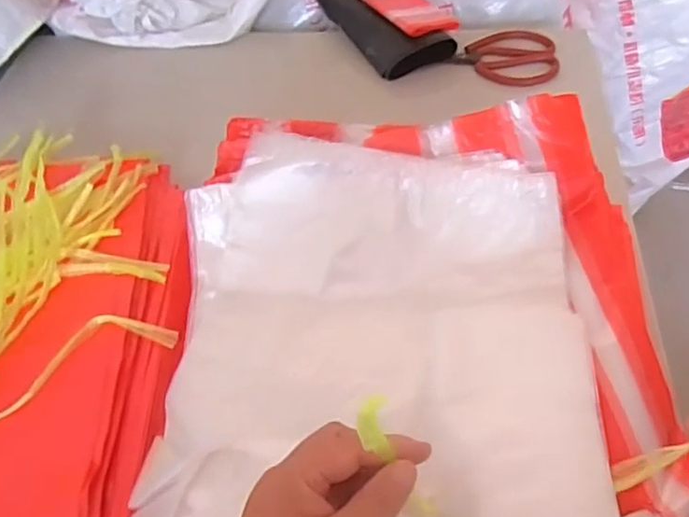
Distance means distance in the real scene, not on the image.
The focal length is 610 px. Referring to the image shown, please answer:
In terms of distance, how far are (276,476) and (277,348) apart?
0.145m

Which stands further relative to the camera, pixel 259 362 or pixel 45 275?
pixel 45 275

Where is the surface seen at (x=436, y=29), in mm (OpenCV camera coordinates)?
(118, -295, 772)

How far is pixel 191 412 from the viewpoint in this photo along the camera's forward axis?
43.2 centimetres

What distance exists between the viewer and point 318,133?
0.539m

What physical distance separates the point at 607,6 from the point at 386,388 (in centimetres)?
81.3

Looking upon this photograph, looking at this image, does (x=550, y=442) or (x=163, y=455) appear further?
(x=163, y=455)

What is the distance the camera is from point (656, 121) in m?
1.045

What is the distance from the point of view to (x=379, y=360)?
0.445 m

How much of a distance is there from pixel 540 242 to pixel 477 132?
98mm

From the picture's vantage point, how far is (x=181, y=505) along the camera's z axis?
1.287 feet

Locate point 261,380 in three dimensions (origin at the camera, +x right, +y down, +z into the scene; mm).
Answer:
(-58, 86, 443)

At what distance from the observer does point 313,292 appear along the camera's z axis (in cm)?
48.1

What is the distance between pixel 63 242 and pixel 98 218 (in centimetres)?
4.1

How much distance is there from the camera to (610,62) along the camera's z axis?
1003mm

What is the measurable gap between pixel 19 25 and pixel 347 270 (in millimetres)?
629

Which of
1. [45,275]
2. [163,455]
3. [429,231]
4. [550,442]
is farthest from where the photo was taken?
[45,275]

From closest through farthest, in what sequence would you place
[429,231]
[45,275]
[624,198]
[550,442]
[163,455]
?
[550,442]
[163,455]
[429,231]
[45,275]
[624,198]

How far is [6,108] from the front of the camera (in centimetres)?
82.3

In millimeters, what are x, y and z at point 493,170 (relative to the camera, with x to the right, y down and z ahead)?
(116, -69, 465)

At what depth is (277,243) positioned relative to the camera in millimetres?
482

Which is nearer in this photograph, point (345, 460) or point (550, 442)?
point (345, 460)

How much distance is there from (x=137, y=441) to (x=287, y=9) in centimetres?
63.7
